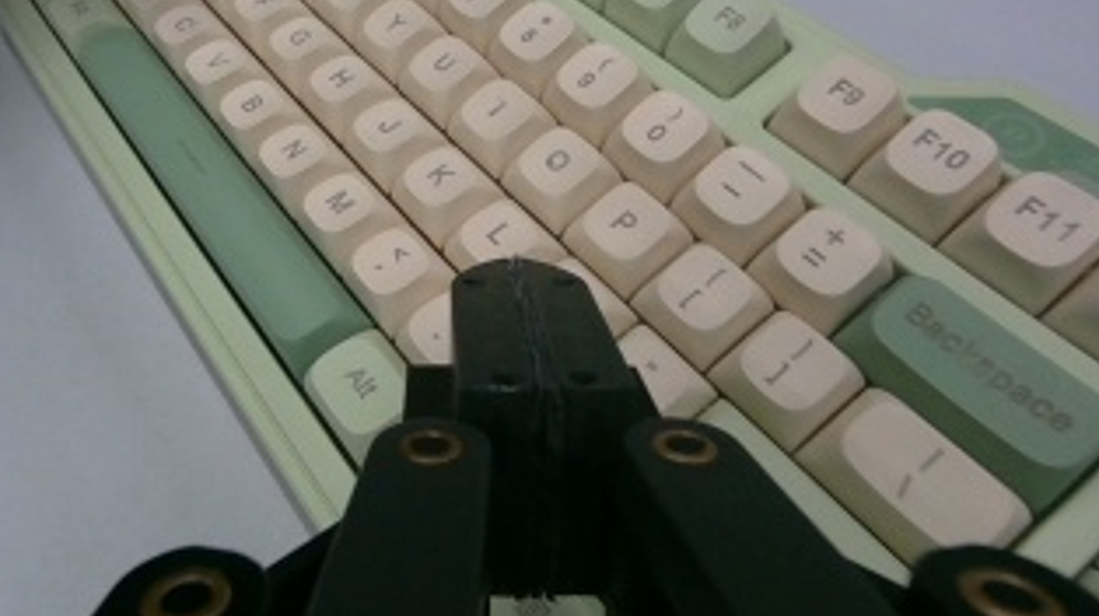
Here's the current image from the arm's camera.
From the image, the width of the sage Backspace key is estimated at 0.7 inches.
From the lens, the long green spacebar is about 6.5 inches away.
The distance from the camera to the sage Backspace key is 4.5 inches.
